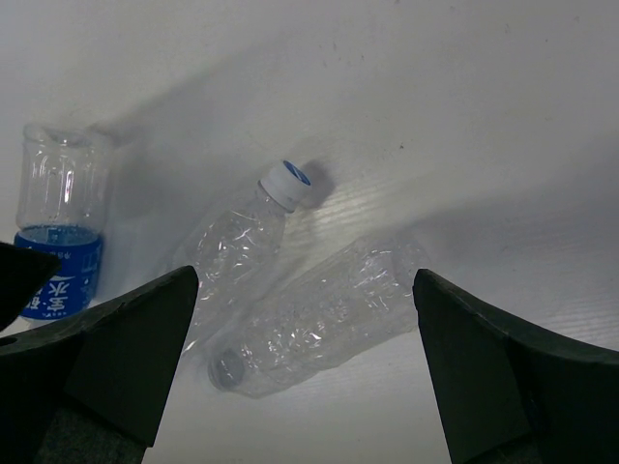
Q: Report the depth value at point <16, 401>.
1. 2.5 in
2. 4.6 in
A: 1
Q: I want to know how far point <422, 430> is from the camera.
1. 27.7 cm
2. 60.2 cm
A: 1
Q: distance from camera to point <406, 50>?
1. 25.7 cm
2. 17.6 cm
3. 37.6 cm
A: 1
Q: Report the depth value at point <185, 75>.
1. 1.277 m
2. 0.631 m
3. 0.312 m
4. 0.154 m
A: 3
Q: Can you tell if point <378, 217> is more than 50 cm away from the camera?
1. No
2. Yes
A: 1
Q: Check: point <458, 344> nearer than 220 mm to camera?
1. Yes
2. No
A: 1
